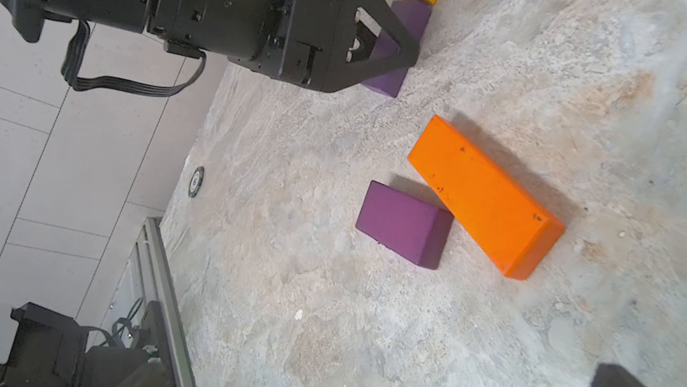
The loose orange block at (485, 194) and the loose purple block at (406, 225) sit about 0.052 meters from each other.
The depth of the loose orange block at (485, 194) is 0.196 meters.
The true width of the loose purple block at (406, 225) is 0.030 meters.
